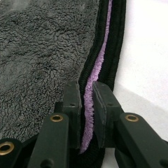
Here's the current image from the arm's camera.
range to the grey layers at (x=29, y=59):
5.1 in
range to pixel (x=136, y=142):
2.2 in
range to pixel (x=133, y=49):
5.5 in
